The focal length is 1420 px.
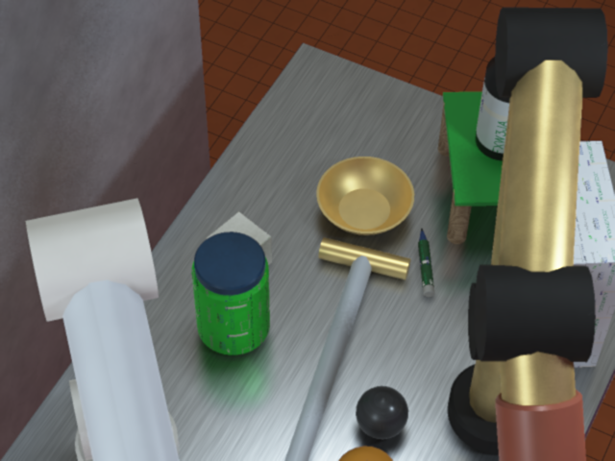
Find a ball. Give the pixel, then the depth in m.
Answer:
(381, 412), 1.564 m

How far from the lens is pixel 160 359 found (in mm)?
1667

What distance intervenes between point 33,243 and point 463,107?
0.786 meters

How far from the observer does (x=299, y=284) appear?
1.732 m

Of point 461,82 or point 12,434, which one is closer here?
point 12,434

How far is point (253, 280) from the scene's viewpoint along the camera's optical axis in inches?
61.75

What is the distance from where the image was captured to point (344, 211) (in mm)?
1794

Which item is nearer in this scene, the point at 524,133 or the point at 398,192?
the point at 524,133

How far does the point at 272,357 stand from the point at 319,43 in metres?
1.535

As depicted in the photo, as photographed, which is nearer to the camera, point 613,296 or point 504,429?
point 504,429

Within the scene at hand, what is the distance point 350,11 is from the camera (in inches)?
124.38

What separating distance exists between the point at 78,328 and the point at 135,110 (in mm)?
882

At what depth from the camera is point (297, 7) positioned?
3.165m

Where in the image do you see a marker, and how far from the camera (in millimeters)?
(426,265), 1734 millimeters

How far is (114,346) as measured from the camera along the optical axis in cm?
112.8

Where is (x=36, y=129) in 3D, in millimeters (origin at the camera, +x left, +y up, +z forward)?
(333, 124, 1741)

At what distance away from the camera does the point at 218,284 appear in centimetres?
156.4

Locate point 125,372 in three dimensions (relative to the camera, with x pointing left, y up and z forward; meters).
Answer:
(0.144, -0.112, 1.124)
